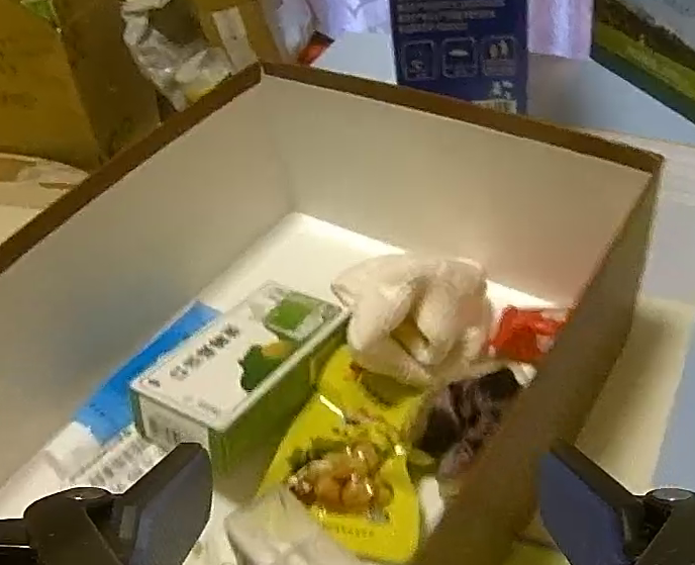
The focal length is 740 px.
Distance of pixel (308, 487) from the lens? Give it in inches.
12.7 inches
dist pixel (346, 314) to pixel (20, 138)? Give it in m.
0.992 metres
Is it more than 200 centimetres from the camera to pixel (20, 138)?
no
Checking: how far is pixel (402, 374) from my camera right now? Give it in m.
0.361 metres
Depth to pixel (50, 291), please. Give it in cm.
34.2 centimetres
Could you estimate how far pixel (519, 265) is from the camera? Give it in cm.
40.5 centimetres
